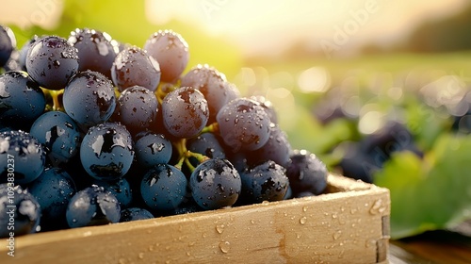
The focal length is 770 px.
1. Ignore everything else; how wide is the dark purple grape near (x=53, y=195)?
2.2 centimeters
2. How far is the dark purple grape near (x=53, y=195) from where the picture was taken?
27.8 centimeters
